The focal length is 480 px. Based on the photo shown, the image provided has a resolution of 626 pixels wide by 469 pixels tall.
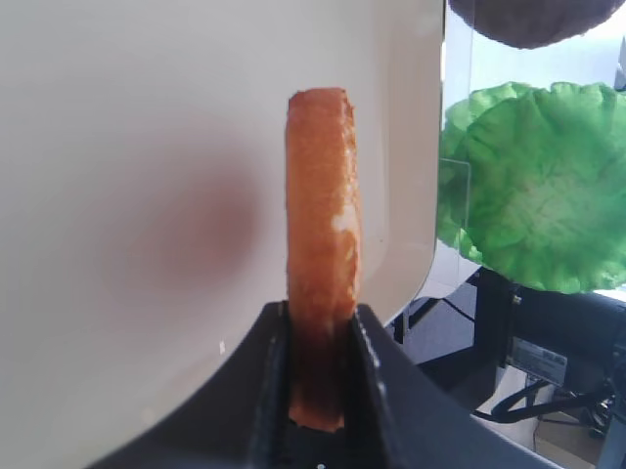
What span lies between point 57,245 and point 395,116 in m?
0.162

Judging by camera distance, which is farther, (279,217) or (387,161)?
(387,161)

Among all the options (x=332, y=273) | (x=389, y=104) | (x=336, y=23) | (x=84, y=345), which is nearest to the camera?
(x=332, y=273)

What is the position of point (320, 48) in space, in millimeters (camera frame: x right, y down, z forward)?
(2, -67, 194)

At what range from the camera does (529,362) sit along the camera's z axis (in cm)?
46.8

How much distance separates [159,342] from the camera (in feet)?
0.568

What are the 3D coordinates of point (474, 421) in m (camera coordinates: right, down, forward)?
(0.023, 0.030, 0.070)

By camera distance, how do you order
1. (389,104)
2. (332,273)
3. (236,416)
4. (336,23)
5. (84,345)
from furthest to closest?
(389,104), (336,23), (84,345), (332,273), (236,416)

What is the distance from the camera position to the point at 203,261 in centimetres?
17.9

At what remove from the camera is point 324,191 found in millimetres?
103

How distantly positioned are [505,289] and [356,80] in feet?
0.993

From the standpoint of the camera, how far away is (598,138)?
0.232 m

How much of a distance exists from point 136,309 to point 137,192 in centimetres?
4.0

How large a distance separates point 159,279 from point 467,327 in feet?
1.260

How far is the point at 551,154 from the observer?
249 mm

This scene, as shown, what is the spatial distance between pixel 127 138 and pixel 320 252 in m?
0.079

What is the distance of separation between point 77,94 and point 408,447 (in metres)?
0.122

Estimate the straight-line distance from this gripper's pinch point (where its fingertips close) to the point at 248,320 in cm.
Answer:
9.1

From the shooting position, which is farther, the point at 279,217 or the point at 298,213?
the point at 279,217

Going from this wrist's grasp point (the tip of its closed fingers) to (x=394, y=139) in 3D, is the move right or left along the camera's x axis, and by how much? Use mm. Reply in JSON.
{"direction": "right", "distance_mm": 40}

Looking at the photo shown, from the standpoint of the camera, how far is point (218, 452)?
0.060m

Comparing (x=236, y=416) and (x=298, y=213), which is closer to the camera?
(x=236, y=416)

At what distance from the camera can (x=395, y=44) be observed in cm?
22.3

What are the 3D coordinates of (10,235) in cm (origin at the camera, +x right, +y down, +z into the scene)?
(-8.1, 0.6, 12.9)

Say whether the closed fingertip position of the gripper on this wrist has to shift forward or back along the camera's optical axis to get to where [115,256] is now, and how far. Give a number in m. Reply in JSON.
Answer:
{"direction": "forward", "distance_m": 0.031}

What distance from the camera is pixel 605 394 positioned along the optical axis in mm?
433

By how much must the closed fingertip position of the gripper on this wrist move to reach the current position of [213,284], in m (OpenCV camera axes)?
(-0.040, 0.000, 0.064)
